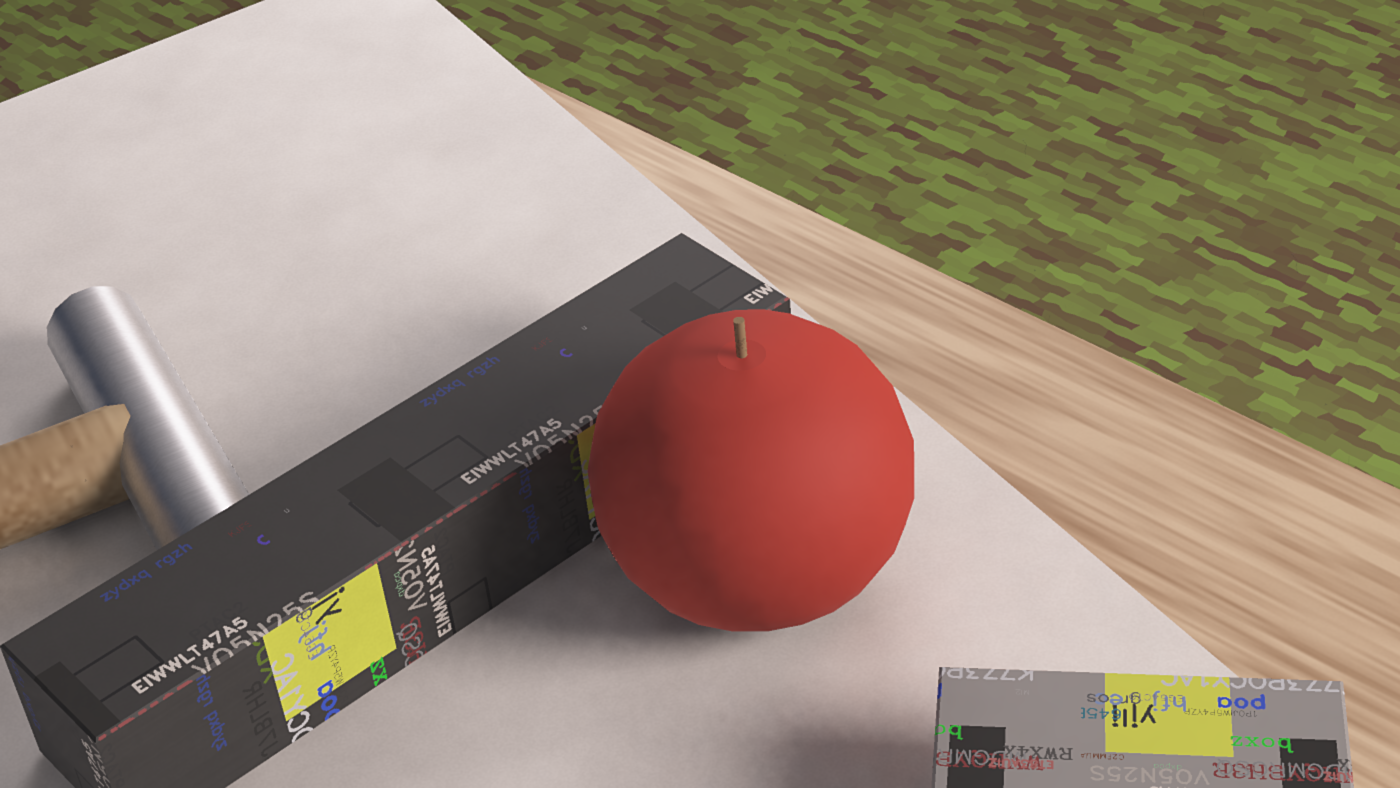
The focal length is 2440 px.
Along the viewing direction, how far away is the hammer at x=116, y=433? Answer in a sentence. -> Along the camera's viewing axis, the hammer at x=116, y=433 is 62.8 cm out.
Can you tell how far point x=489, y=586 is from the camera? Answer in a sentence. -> In camera coordinates, point x=489, y=586 has a depth of 59.8 cm.
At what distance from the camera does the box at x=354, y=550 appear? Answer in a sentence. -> The box at x=354, y=550 appears at a camera distance of 56.8 cm.
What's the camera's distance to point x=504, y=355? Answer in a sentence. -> Point x=504, y=355 lies at roughly 61.8 cm from the camera.
